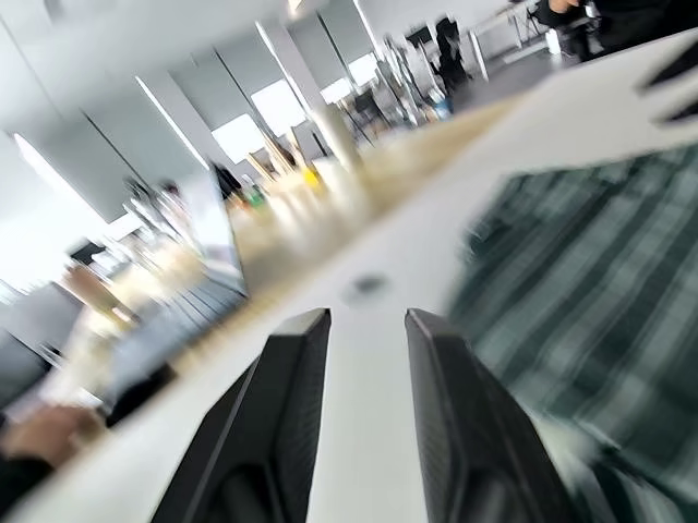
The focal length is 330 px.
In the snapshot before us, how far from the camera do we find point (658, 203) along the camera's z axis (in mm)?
261

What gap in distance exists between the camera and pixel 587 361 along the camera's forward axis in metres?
0.19

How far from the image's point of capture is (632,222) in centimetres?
25.8

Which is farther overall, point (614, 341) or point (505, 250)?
point (505, 250)

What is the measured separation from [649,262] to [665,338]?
0.07 meters

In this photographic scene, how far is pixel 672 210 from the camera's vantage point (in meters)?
0.25

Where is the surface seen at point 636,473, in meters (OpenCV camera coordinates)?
(0.124, 0.084, 0.145)

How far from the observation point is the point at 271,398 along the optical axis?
2.47 inches

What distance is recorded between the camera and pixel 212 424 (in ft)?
0.20

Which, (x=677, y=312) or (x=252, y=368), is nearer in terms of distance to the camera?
(x=252, y=368)

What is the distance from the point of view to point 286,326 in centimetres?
8.1

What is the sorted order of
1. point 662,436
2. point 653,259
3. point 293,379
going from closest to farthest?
point 293,379
point 662,436
point 653,259

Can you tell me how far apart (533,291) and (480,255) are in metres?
0.08

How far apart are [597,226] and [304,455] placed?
306 mm

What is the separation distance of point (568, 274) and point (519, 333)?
67 mm

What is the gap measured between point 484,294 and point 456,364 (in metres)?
0.23

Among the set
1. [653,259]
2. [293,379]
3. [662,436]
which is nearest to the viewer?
[293,379]

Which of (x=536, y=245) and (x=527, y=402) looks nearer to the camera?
(x=527, y=402)

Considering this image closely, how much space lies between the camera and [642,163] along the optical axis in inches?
12.09

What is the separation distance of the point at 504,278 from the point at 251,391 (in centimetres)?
26.1

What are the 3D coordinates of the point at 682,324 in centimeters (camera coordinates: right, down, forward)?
(18.3, 2.2, 18.4)

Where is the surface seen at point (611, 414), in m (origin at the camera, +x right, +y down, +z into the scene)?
(0.129, 0.066, 0.167)

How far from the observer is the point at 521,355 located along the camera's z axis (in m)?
0.22
